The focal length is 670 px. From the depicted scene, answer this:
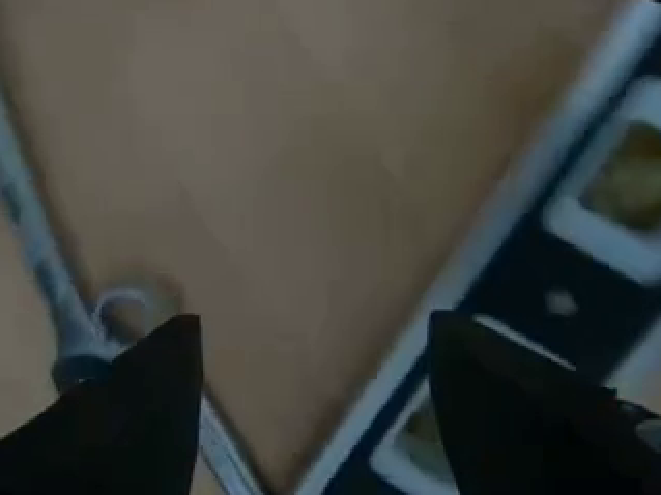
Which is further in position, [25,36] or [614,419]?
[25,36]

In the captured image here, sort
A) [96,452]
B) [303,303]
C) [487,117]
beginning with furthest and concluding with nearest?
[303,303] > [487,117] > [96,452]

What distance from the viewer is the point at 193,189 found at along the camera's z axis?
0.525 feet

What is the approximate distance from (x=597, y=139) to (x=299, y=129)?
0.060 metres

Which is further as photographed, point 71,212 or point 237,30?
point 71,212

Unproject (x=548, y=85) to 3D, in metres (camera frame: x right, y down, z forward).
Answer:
(0.042, -0.032, 0.137)

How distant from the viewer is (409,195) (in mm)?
150

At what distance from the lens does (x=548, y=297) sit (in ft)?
0.443

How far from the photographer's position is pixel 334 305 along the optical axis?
161 mm

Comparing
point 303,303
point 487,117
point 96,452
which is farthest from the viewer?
point 303,303

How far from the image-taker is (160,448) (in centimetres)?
7.6

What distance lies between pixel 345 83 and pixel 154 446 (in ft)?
0.311

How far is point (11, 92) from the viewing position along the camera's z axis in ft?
0.536

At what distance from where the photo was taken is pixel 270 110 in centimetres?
15.0

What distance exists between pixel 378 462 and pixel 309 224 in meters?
0.057

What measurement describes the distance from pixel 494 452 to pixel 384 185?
76 mm

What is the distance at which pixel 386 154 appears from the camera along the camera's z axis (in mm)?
148

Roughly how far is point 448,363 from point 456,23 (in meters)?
0.073

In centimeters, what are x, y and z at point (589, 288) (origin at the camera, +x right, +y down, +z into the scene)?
(4.8, 0.8, 13.3)

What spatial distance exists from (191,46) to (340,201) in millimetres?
49

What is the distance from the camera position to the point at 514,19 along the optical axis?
13.5 centimetres

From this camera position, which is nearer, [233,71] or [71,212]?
[233,71]

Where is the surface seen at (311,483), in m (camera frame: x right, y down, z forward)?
(-0.005, 0.057, 0.165)
